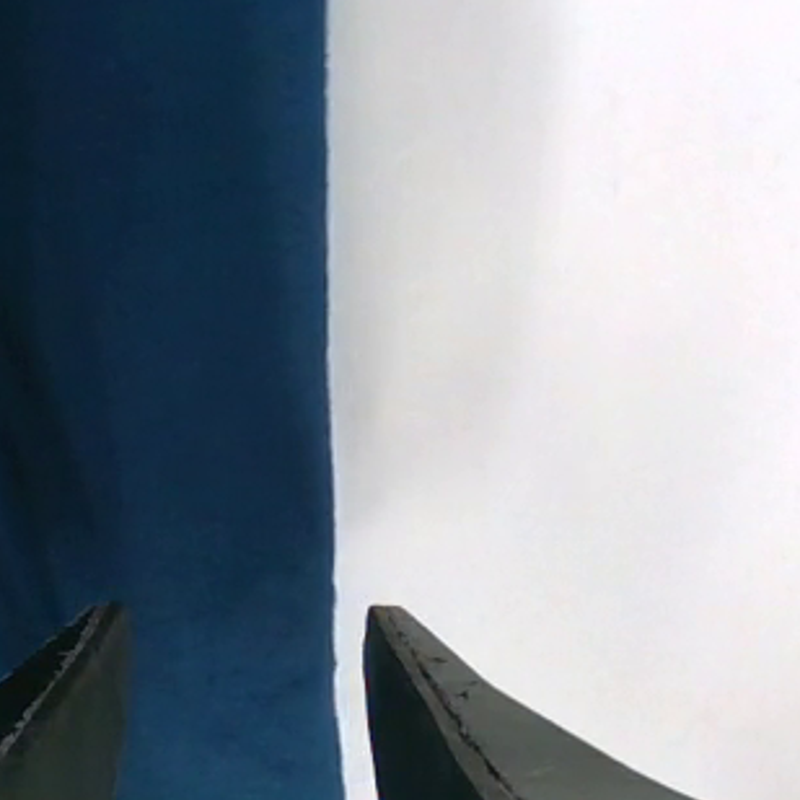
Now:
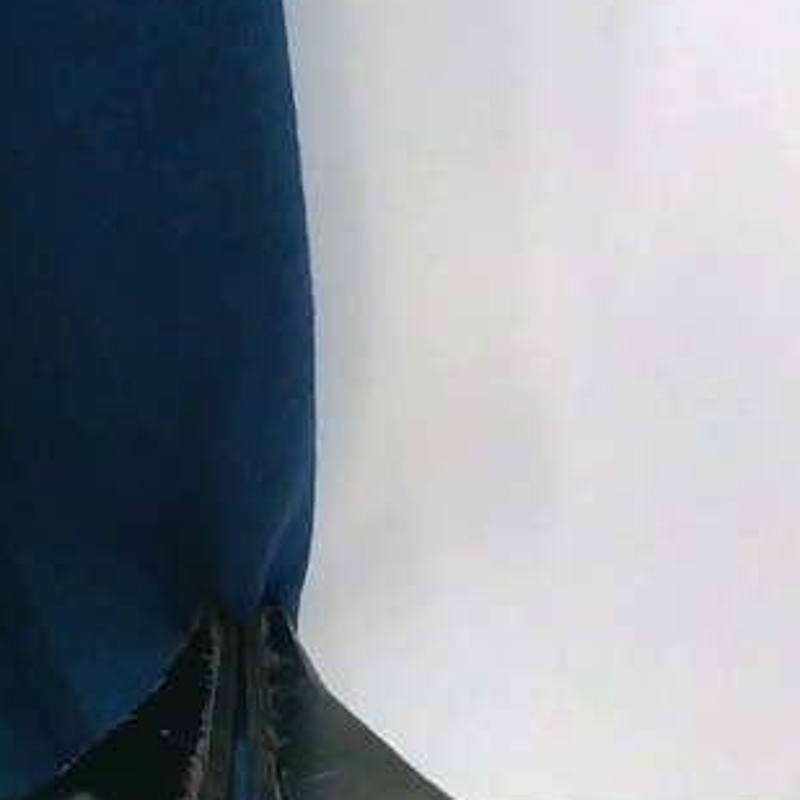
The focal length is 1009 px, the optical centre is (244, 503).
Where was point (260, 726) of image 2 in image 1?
on the gripper
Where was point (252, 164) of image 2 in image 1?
[286, 122]
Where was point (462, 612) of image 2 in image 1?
[417, 553]
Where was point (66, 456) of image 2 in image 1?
[89, 373]
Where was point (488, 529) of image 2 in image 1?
[446, 476]
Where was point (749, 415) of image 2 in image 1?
[668, 388]
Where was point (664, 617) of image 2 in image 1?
[587, 568]
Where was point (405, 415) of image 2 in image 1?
[385, 365]
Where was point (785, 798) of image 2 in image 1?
[677, 746]
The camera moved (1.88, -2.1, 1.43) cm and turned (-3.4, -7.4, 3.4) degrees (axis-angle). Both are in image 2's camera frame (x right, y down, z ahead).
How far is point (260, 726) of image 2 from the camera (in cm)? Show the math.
Same point in image 1: it moves with the camera, so can't triangulate
Depth by eye ≈ 9.4 cm
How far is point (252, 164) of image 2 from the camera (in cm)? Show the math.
Same point in image 1: (286, 122)
Lens distortion: small
Corrected for the turn = (286, 122) rotated by (3.4, 7.4, -3.4) degrees = (395, 41)
Parallax in x = 395 - 252 = 143 px
Pixels from centre = 395 - 244 = 151 px
Depth = (focal length · move right - pixels from centre · move ahead) / parallax = (1009 · 1.88 - 151 · 1.43) / 143 = (1896.92 - 215.93) / 143 = 1680.99 / 143 = 11.8 cm
